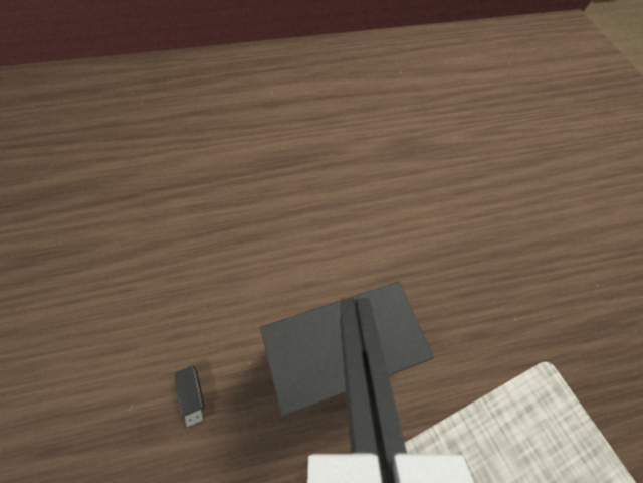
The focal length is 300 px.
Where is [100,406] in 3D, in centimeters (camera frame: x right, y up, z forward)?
(-19.9, -14.8, 27.2)

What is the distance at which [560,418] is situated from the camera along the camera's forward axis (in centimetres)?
28.0

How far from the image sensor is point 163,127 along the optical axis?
1.341 ft

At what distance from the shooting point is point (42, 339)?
0.293 m

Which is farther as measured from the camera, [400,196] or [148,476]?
[400,196]

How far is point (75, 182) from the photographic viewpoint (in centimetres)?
36.8

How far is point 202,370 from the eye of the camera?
11.28 inches

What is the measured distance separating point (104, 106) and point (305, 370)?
45.8 cm

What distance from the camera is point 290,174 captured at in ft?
1.259

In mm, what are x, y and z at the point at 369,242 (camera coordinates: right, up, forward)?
(55, -1, 349)

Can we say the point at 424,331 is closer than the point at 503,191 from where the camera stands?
Yes

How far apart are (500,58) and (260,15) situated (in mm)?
391

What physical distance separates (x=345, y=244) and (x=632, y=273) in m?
0.330

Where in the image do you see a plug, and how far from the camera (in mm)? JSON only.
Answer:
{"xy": [189, 394], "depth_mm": 271}

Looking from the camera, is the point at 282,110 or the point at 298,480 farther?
the point at 282,110

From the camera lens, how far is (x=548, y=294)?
0.330 meters

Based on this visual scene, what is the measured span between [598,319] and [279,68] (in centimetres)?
52.1

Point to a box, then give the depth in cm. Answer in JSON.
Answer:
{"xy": [318, 353], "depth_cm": 20.6}

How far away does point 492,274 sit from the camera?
0.337 m
